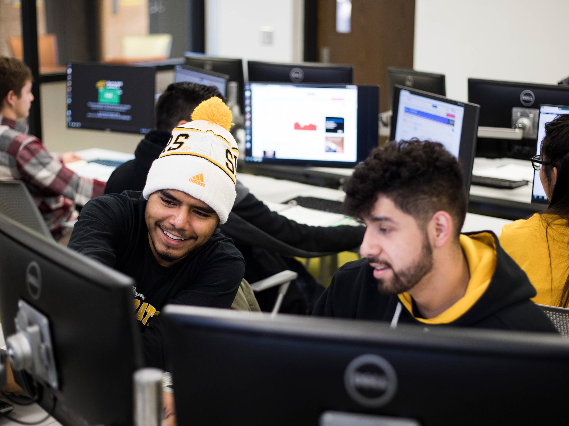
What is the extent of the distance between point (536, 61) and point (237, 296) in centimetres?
384

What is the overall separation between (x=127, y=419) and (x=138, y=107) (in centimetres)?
308

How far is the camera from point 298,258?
3.76 meters

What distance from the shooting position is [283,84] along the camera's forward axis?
2869mm

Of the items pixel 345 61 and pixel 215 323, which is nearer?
pixel 215 323

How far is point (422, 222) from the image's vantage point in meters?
1.16

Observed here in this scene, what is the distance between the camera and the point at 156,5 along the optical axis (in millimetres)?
5688

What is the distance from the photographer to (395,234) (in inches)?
46.0

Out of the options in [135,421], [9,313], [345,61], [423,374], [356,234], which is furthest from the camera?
[345,61]

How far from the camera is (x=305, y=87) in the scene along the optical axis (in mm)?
2841

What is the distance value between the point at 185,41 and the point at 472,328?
5615mm

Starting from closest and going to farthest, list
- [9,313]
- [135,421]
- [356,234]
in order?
[135,421] → [9,313] → [356,234]

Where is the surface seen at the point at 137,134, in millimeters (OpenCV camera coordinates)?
(-924, -495, 3745)

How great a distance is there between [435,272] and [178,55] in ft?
17.4

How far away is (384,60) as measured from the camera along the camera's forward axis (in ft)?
18.2

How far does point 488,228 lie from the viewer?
249 centimetres

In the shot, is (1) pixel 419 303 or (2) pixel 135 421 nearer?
(2) pixel 135 421

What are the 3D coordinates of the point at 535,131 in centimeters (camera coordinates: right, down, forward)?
(124, -40, 293)

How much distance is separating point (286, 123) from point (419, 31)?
2660mm

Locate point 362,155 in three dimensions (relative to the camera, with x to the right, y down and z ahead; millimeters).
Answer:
(377, -278, 2867)

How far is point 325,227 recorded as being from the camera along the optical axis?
2335 millimetres

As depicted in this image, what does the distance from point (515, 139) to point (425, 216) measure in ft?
6.98
